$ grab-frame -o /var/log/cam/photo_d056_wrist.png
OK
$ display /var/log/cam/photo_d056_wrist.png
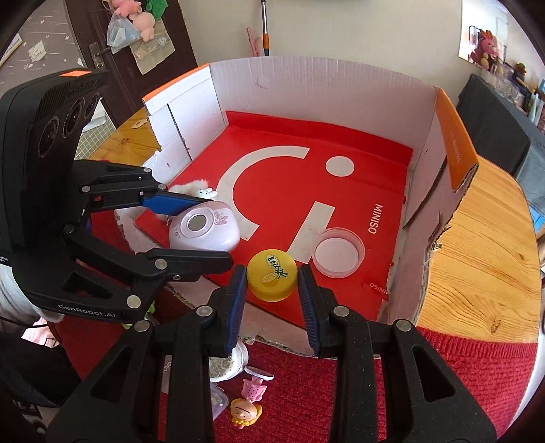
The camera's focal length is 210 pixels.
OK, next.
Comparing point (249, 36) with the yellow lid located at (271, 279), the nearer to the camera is the yellow lid located at (271, 279).
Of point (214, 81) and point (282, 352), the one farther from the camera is point (214, 81).
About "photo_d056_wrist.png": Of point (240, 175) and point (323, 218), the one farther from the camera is point (240, 175).
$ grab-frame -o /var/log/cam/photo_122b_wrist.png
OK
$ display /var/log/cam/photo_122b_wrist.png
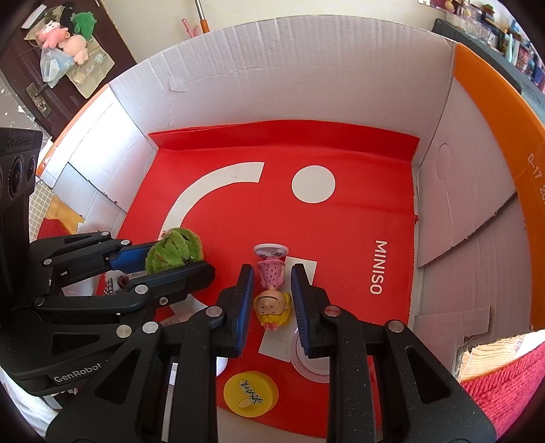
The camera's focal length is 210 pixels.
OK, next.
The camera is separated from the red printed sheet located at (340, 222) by 133mm.
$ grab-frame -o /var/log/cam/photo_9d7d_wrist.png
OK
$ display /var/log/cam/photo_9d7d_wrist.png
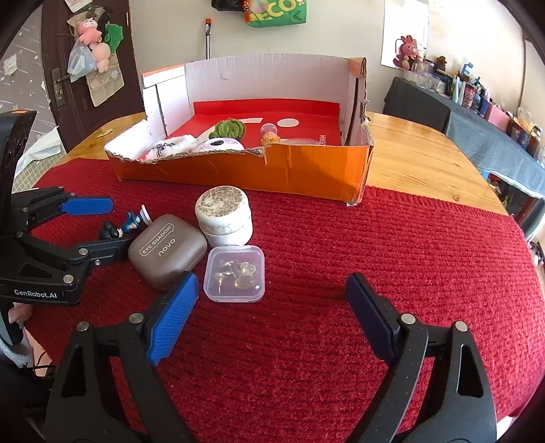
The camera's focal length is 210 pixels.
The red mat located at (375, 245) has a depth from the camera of 136mm.
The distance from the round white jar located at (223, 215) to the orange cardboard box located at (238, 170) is 49mm.
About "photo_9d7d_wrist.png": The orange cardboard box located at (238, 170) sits 154mm from the camera.
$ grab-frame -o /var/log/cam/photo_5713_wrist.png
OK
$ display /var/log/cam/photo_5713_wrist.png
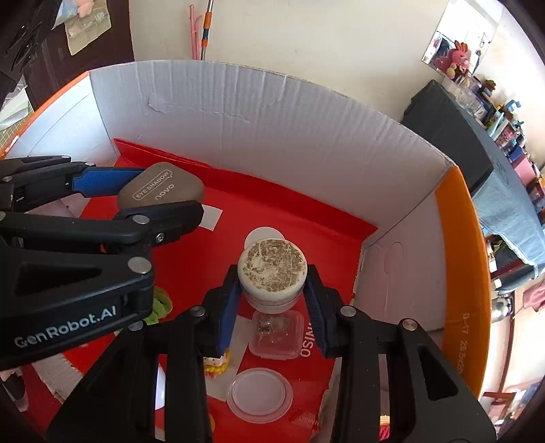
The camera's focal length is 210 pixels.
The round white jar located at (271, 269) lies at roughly 95mm from the camera.
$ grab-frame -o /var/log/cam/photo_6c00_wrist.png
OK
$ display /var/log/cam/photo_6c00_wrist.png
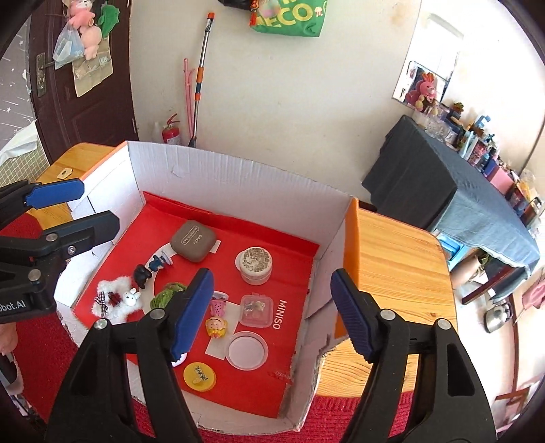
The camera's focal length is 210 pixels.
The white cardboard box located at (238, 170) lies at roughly 209mm from the camera.
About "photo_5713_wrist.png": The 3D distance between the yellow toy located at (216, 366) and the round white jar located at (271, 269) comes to 66mm.
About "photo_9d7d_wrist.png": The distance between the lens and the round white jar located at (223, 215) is 119mm.
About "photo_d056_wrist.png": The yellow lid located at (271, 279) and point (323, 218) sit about 91mm from each other.
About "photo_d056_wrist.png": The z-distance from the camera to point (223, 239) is 130mm.
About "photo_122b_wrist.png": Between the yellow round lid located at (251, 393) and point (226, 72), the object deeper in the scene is point (226, 72).
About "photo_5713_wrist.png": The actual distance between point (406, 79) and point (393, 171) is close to 1083mm.
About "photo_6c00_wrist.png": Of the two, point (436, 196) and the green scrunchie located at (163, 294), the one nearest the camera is the green scrunchie located at (163, 294).
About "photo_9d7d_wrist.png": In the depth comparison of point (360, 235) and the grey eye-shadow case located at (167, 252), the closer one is the grey eye-shadow case located at (167, 252).
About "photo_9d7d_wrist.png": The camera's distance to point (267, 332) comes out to 100mm.
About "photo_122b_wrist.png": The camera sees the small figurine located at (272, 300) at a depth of 106mm.
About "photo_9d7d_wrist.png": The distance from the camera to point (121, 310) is 104mm.
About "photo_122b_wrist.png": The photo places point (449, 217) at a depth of 82mm.
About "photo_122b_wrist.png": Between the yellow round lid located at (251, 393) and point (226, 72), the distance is 201mm.
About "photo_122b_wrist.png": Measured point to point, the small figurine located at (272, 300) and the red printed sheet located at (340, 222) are 67mm apart.
